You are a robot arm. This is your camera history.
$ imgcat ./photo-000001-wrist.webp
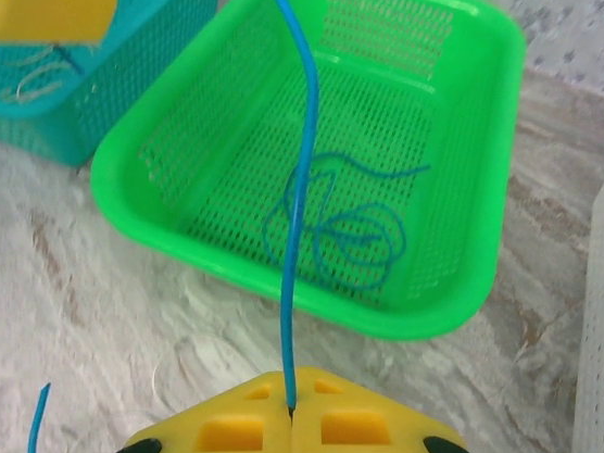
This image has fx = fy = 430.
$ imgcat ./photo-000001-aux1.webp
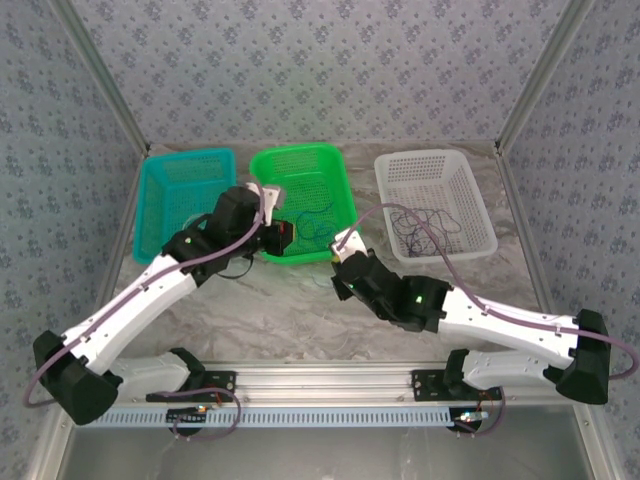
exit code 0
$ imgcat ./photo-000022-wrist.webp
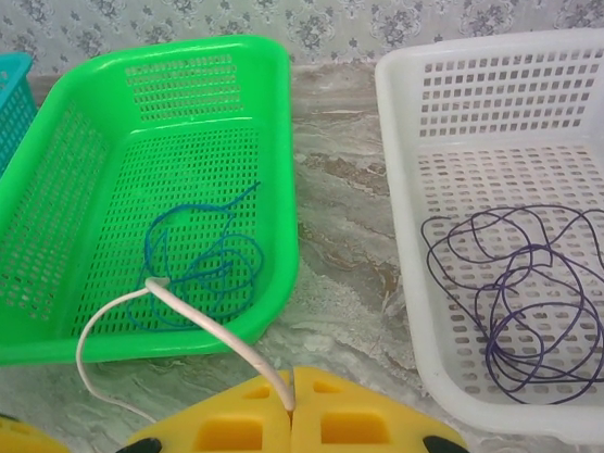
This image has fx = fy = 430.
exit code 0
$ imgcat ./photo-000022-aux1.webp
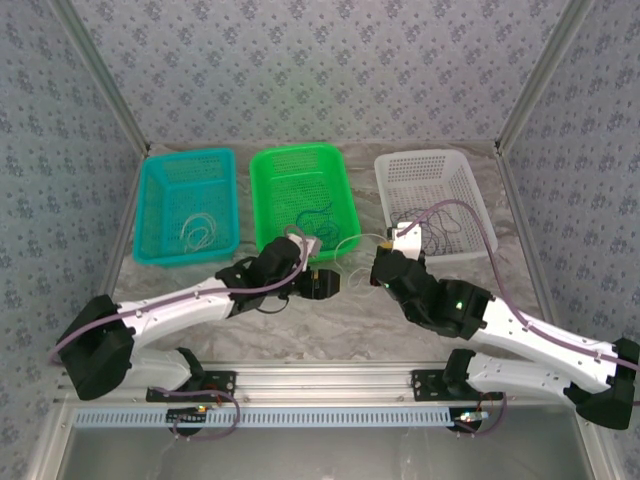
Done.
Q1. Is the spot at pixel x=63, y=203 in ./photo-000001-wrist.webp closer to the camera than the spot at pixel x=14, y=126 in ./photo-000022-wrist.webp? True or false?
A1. true

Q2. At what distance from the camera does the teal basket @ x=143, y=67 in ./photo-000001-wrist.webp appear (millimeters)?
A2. 395

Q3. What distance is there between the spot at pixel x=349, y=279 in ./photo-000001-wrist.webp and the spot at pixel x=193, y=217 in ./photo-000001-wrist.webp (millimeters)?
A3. 142

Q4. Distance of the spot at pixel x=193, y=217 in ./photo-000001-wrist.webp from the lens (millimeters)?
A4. 363

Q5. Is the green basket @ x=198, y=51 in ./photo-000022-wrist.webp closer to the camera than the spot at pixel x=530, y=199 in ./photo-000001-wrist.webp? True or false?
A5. false

